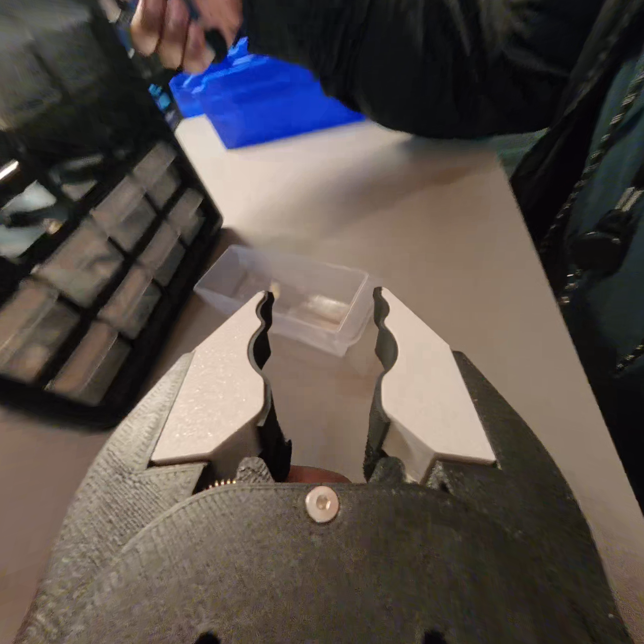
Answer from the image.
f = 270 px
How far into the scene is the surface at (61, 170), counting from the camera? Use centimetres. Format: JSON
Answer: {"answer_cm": 18.9}
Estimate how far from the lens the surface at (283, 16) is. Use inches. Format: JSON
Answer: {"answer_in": 10.1}
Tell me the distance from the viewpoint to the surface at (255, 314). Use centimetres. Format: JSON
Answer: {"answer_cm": 11.2}
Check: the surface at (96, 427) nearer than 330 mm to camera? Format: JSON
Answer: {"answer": true}
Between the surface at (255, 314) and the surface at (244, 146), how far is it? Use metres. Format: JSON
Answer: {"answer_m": 0.505}
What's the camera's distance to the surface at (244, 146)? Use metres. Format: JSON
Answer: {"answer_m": 0.490}
